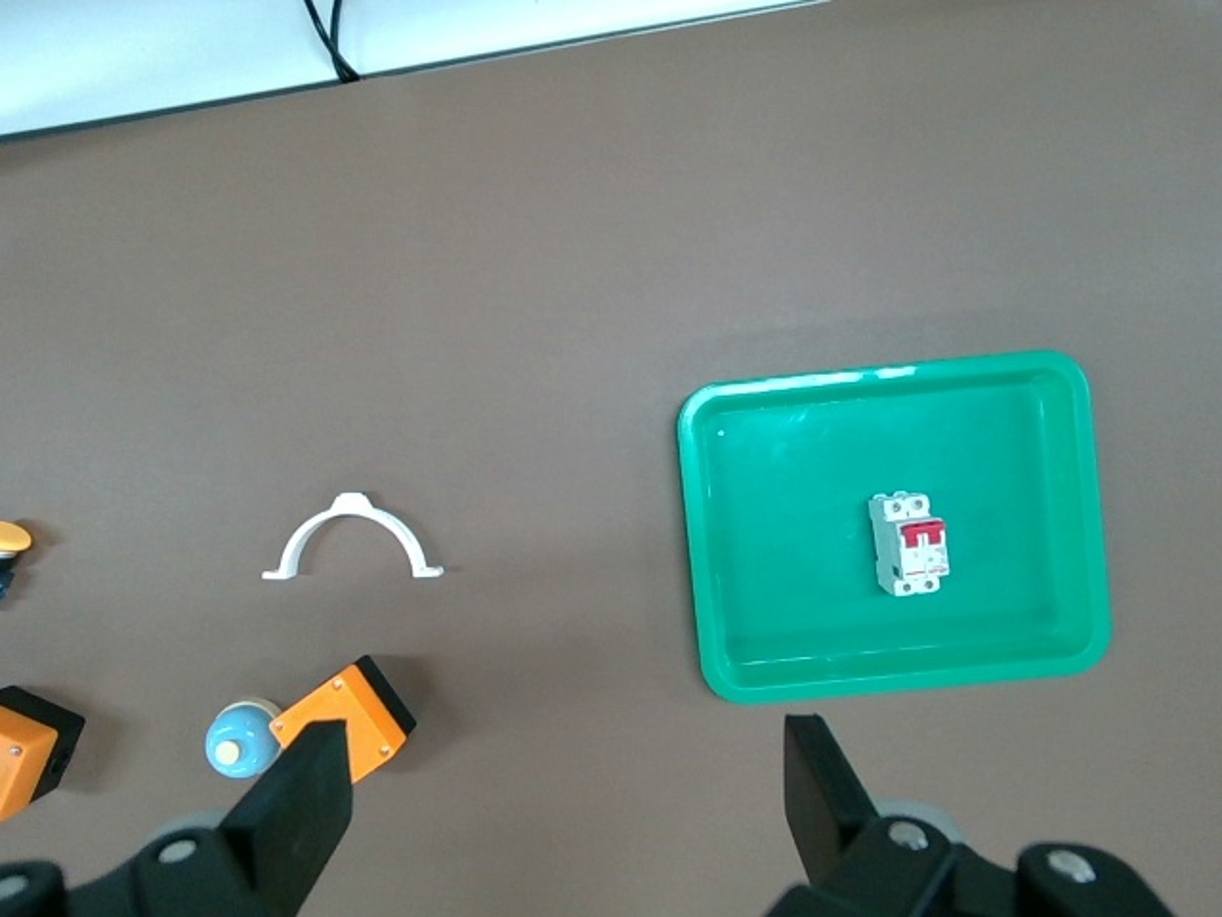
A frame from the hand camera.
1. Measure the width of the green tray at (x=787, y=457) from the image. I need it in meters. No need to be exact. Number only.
0.33
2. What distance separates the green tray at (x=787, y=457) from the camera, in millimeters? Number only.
626
